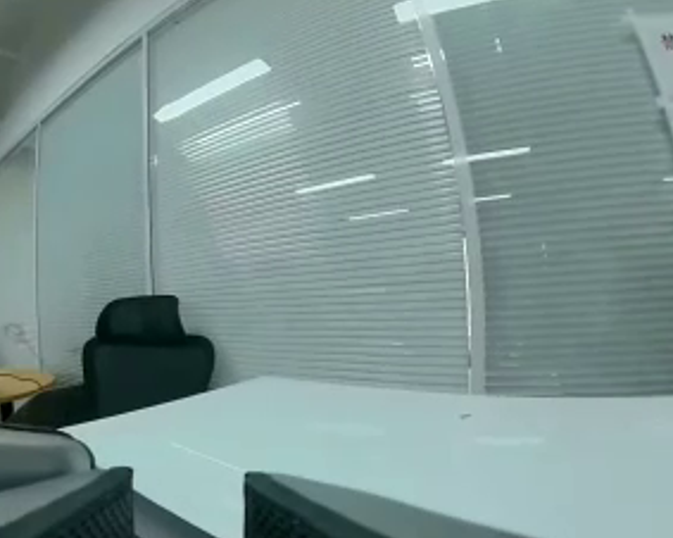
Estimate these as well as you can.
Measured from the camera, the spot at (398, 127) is 951mm away.
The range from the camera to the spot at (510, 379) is 829mm.
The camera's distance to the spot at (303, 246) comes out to 1021mm.
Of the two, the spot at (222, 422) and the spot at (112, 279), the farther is the spot at (112, 279).
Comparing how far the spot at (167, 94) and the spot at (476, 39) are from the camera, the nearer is the spot at (476, 39).
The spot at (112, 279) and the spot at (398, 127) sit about 1220mm from each other.
